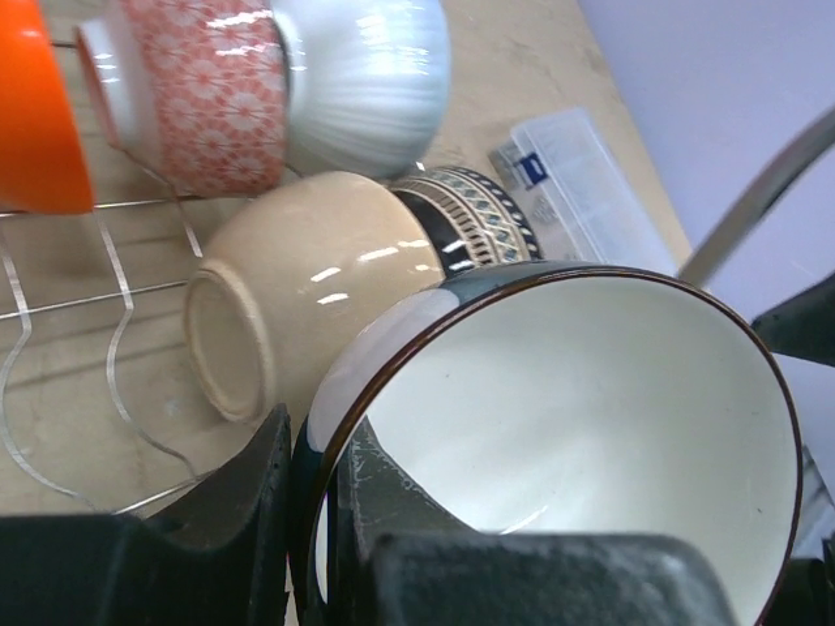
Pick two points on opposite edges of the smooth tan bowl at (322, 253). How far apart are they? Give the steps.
Physical size ≈ 10.2 cm
Edges: (202, 383), (390, 194)
Size in the image = √((390 − 202)² + (383 − 194)²) = 267 px
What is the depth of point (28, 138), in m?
0.17
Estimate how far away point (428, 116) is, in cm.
26.0
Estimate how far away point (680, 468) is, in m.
0.15
